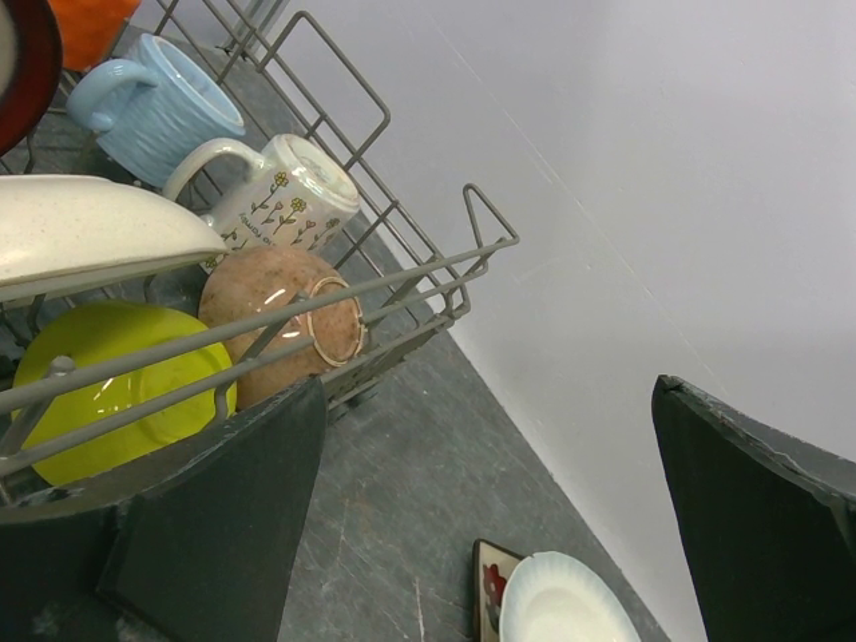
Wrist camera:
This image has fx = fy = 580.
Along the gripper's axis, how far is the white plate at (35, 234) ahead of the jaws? 5.1 cm
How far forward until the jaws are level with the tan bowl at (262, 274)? 18.8 cm
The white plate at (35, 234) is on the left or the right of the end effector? left
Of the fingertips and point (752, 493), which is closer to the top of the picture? the fingertips
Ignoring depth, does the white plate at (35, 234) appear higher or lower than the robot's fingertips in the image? higher
